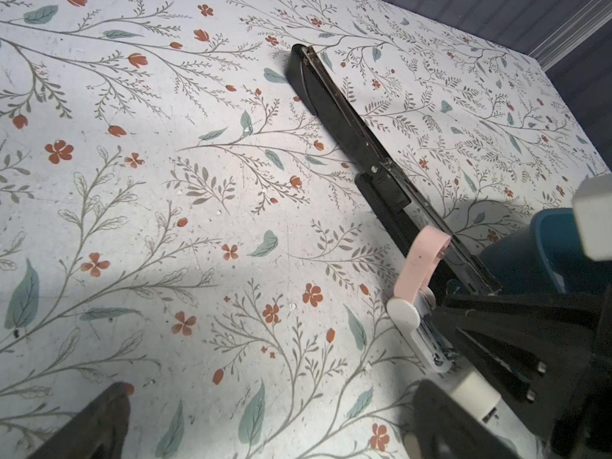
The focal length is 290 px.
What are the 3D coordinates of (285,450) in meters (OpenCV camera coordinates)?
(-0.013, 0.122, 0.169)

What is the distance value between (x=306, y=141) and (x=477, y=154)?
25.9 cm

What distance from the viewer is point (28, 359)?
0.129 metres

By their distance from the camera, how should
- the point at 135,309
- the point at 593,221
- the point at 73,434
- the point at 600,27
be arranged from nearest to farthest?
the point at 73,434
the point at 593,221
the point at 135,309
the point at 600,27

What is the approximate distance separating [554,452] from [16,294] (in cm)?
29.1

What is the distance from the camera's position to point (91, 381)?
13.8 cm

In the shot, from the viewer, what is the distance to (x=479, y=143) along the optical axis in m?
0.428

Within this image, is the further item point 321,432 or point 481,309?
point 481,309

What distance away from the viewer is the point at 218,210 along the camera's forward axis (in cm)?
21.0

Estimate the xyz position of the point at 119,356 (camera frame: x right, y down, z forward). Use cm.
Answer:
(-10.4, 6.6, 14.8)

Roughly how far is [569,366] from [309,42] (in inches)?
14.03

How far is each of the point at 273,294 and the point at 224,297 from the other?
3.6 cm

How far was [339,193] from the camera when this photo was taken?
0.273 meters

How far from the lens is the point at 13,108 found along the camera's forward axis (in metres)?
0.170

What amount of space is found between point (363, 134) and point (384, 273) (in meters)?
0.121

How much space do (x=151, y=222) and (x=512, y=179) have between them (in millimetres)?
453

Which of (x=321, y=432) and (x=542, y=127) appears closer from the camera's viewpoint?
(x=321, y=432)

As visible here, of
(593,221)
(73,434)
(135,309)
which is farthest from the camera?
(135,309)

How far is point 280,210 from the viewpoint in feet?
0.773

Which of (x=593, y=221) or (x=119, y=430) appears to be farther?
(x=593, y=221)

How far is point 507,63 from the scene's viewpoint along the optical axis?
603mm

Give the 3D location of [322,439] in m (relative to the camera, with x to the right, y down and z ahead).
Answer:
(0.009, 0.122, 0.181)

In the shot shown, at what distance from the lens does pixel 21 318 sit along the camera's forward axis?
0.134 meters
